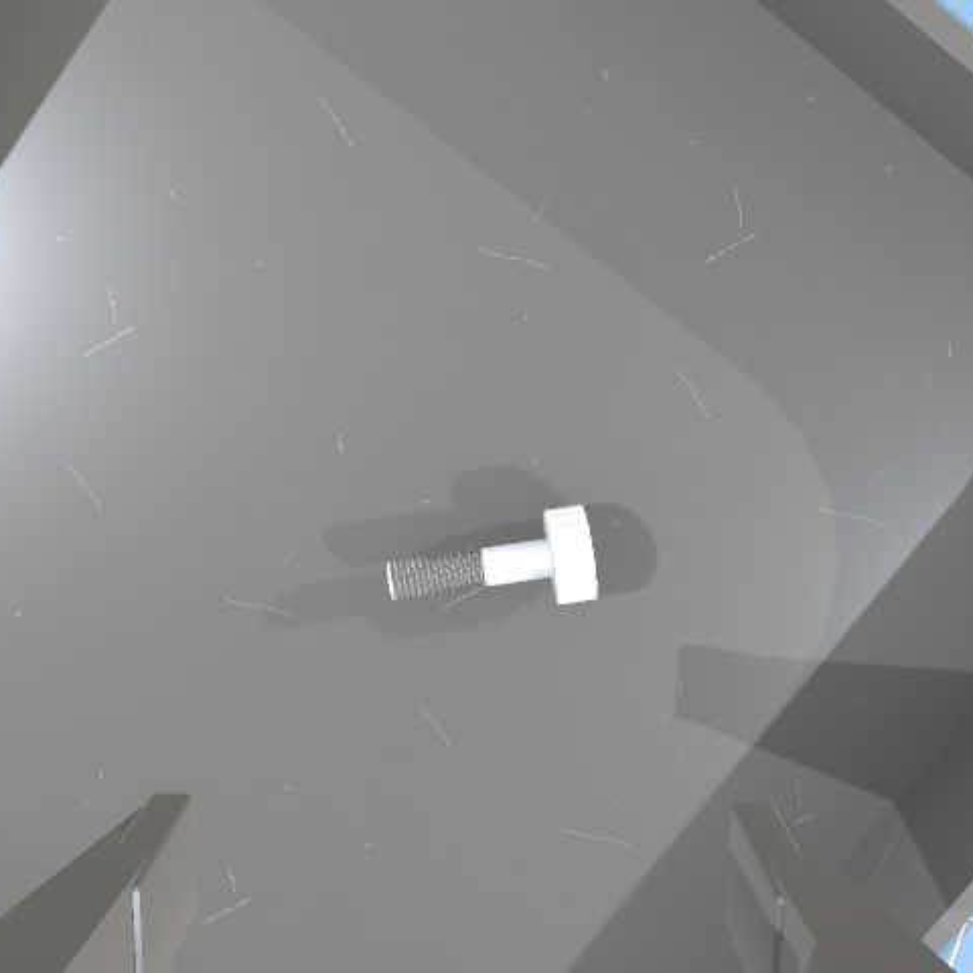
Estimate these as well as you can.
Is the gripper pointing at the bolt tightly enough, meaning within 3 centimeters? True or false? True.
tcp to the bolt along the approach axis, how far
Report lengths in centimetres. About 8.8 centimeters.
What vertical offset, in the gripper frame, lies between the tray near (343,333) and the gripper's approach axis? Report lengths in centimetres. 5.8 centimeters up.
